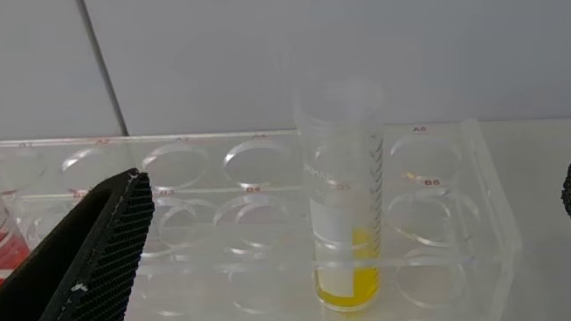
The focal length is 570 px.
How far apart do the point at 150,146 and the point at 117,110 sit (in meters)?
0.126

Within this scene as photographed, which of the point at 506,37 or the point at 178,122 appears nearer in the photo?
the point at 506,37

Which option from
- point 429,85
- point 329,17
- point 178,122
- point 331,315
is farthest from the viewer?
point 178,122

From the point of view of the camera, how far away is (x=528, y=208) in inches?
12.27

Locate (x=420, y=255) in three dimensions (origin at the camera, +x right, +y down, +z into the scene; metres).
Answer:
(0.051, 0.036, 0.209)

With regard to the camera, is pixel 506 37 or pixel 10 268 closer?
pixel 10 268

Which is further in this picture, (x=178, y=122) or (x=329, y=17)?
(x=178, y=122)

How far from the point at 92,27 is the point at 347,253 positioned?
0.224m

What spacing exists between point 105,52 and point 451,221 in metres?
0.241

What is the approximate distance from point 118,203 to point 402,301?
17.1cm

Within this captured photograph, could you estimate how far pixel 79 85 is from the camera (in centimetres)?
37.3

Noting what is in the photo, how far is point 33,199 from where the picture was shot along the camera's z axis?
0.254m

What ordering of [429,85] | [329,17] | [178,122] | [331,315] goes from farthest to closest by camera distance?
[178,122]
[429,85]
[329,17]
[331,315]

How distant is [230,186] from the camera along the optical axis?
25.2 cm

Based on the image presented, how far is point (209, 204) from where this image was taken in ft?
0.860

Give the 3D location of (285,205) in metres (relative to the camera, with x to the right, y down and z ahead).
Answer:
(0.000, 0.020, 0.245)

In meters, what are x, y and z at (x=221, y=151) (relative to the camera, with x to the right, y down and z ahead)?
(-0.029, -0.004, 0.262)

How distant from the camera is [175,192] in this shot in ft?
0.835

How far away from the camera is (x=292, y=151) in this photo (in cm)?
25.9

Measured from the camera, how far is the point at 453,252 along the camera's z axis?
207mm

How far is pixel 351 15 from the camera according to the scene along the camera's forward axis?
0.336 m

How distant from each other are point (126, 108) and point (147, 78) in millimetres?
29

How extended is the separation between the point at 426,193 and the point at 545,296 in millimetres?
94
